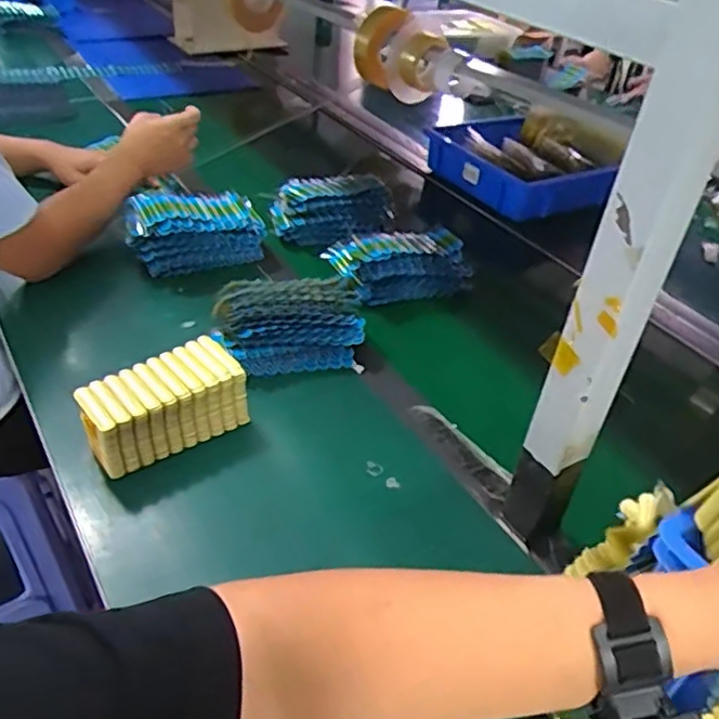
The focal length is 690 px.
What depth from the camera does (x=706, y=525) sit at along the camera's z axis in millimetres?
502

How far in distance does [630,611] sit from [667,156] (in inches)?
10.86

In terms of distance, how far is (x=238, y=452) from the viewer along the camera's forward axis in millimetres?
735

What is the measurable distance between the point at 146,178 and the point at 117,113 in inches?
15.18

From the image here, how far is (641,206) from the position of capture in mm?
454

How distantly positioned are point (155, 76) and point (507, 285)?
0.92 metres

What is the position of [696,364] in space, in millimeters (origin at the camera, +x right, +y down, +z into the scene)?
(514, 7, 1049)

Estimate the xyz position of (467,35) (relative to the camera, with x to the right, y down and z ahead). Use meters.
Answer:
(0.316, -0.951, 2.019)

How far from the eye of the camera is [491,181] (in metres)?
1.21

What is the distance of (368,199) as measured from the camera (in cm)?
106.9

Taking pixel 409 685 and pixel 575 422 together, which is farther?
pixel 575 422

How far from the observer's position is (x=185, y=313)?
90.4 cm

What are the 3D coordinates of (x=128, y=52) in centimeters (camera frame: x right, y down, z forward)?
(-54.5, -72.3, 162.3)

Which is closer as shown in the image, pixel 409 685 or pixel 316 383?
pixel 409 685

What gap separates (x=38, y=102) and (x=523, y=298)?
979mm

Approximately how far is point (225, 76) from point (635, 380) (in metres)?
1.11

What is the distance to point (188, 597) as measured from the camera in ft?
1.24

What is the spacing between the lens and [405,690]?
36.4 cm

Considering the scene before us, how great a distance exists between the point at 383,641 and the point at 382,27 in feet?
4.16

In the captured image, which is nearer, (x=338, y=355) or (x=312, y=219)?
(x=338, y=355)

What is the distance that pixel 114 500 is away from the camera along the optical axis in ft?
2.18

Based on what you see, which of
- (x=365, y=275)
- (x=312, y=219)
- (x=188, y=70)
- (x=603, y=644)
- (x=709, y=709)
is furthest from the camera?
(x=188, y=70)

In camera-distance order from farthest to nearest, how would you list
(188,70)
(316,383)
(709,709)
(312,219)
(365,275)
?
1. (188,70)
2. (312,219)
3. (365,275)
4. (316,383)
5. (709,709)
